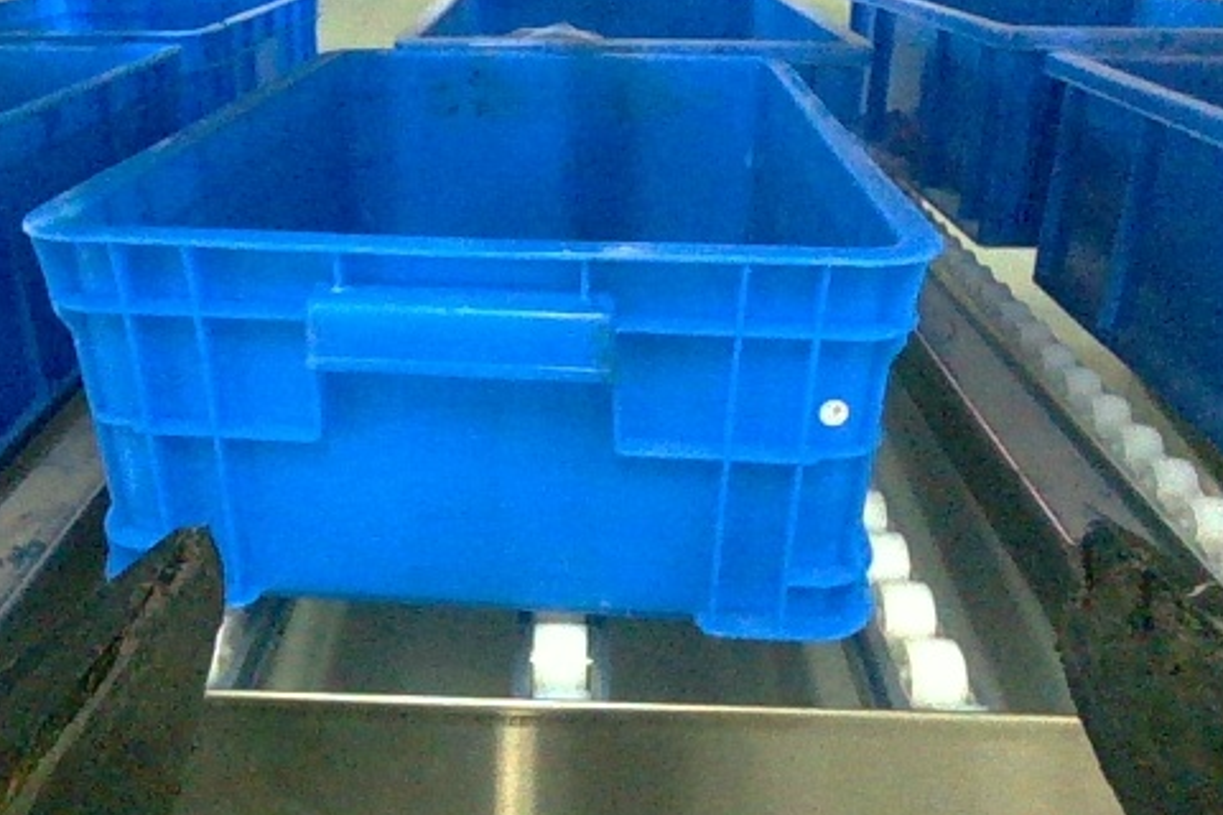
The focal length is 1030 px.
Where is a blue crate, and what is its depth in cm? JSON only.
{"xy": [421, 332], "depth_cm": 33.4}
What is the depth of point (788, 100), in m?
0.60
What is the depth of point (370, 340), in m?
0.34
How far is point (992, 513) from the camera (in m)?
0.51
